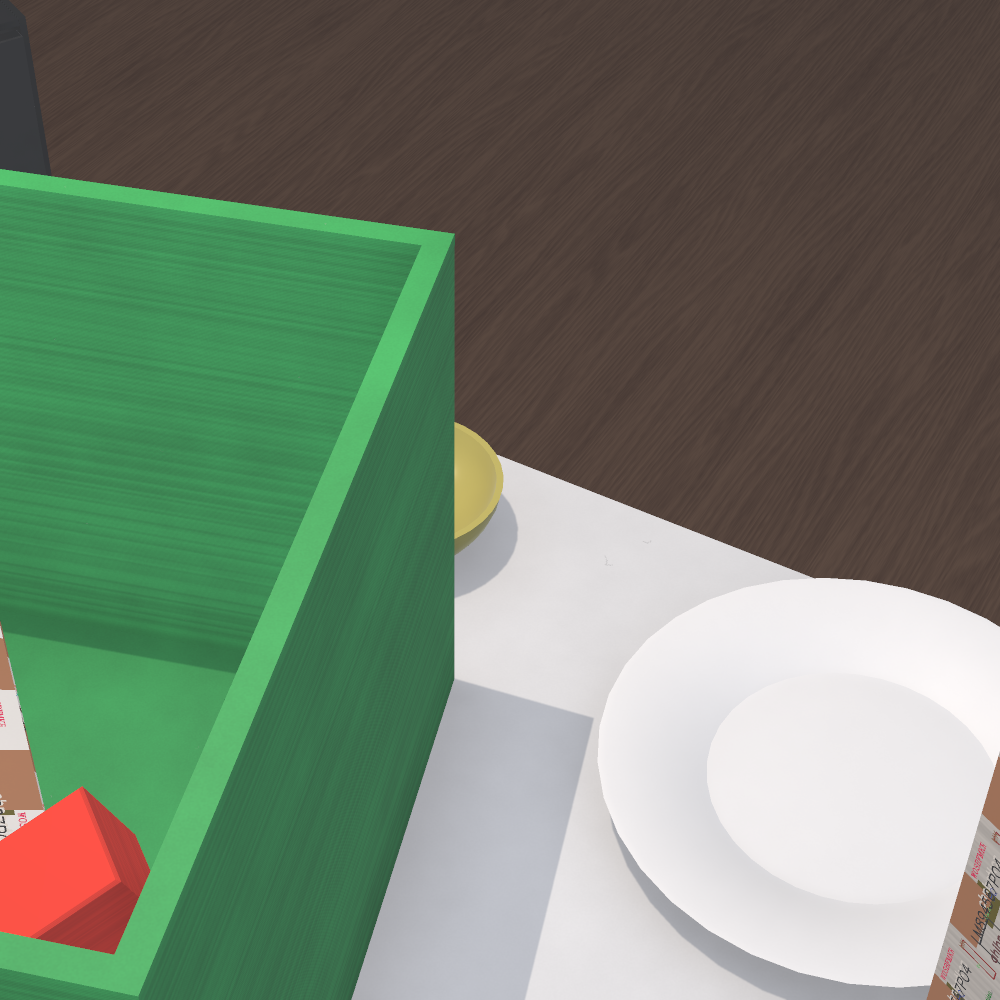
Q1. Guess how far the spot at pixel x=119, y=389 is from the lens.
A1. 714 mm

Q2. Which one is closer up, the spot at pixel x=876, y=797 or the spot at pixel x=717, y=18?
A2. The spot at pixel x=876, y=797

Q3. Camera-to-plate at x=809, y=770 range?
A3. 757 mm

